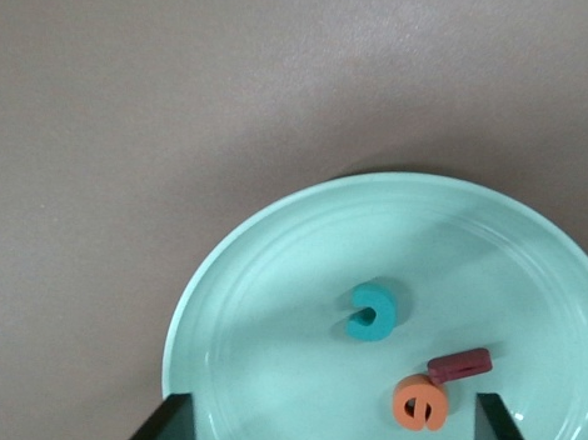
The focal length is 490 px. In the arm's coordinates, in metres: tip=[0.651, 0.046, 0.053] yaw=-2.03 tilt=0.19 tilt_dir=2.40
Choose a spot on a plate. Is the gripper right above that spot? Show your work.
Plate: pixel (300, 438)
Where the gripper would land: (347, 338)
Offset right in the picture ≈ -0.024 m
Offset up in the picture ≈ -0.053 m
Picture right, in the arm's axes = (cos(yaw), sin(yaw)) = (cos(-2.03), sin(-2.03)) = (-0.443, -0.896)
Picture up, in the arm's axes = (-sin(yaw), cos(yaw)) = (0.896, -0.443)
Move = offset right × picture right + offset up × picture up = -0.024 × (-0.443, -0.896) + (-0.053) × (0.896, -0.443) = (-0.037, 0.045) m
New position = tip + move = (0.651, 0.046) + (-0.037, 0.045) = (0.614, 0.091) m
Length of the move = √((-0.037)² + 0.045²) = 0.058 m
Lined up (within 0.02 m)? 0.058 ≥ 0.02, so no
